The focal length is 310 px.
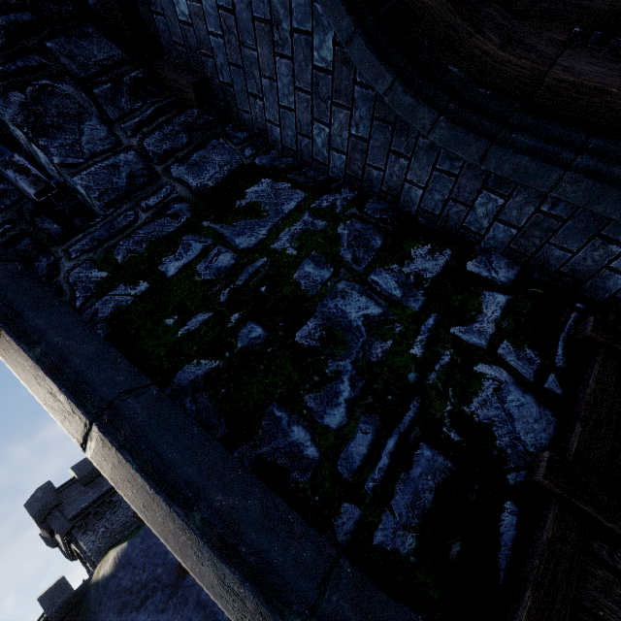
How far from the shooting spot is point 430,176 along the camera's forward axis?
234 cm

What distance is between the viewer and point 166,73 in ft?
9.57

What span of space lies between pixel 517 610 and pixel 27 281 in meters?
3.31

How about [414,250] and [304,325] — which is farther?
[414,250]

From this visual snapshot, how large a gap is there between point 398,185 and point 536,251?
1.14 m

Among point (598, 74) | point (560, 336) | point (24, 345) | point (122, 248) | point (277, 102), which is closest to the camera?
point (598, 74)

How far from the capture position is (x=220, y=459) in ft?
5.29

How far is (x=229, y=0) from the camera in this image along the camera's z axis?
2.33m

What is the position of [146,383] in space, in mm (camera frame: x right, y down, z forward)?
(-975, 434, 1841)

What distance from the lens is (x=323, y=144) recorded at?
8.96 ft

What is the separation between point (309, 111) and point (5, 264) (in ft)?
8.31

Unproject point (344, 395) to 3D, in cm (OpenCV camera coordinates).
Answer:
(21, 52, 190)

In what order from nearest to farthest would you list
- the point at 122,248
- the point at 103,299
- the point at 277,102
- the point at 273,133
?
1. the point at 103,299
2. the point at 122,248
3. the point at 277,102
4. the point at 273,133

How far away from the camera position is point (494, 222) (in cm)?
229

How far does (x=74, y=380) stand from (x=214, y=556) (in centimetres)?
118

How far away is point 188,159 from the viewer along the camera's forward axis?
2947mm

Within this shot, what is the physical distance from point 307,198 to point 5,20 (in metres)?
2.75

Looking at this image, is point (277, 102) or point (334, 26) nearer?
point (334, 26)

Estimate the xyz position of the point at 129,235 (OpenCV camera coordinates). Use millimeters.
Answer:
(-1467, -610, 2518)

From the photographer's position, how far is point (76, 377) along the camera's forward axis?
1.73m

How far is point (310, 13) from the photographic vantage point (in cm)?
205

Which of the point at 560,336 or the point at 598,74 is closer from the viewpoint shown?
the point at 598,74

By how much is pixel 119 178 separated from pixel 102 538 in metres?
28.0
